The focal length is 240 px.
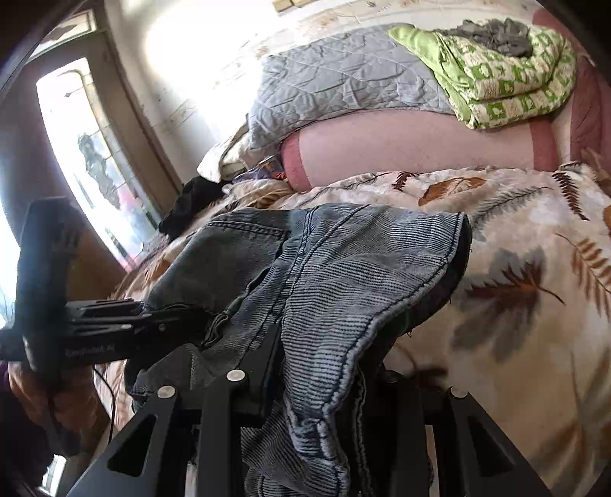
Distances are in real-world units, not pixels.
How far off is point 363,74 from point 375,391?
1.961 feet

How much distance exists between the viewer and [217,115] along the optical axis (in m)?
0.90

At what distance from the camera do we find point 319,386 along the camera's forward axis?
0.07m

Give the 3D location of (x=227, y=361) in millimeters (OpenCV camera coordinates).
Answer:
(-51, 57, 132)

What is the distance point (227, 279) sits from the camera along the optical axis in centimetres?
18.6

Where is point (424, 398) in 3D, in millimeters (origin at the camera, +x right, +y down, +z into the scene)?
(42, 47, 69)

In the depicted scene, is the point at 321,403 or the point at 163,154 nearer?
the point at 321,403

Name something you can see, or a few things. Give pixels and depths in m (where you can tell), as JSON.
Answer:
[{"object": "black cloth", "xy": [199, 199], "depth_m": 0.801}, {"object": "bright window", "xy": [84, 153]}, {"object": "pants", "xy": [344, 275]}]

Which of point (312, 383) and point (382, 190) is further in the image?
point (382, 190)

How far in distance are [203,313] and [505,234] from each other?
36.3 centimetres

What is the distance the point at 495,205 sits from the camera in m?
0.28

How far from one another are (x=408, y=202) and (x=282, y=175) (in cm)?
45.6

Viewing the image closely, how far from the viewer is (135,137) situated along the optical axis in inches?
35.18

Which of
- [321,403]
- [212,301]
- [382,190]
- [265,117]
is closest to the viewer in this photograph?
[321,403]

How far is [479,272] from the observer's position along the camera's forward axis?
0.22 m

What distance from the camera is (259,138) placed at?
2.062 ft

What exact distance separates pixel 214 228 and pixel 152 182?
1.25 m

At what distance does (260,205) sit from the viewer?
630 mm
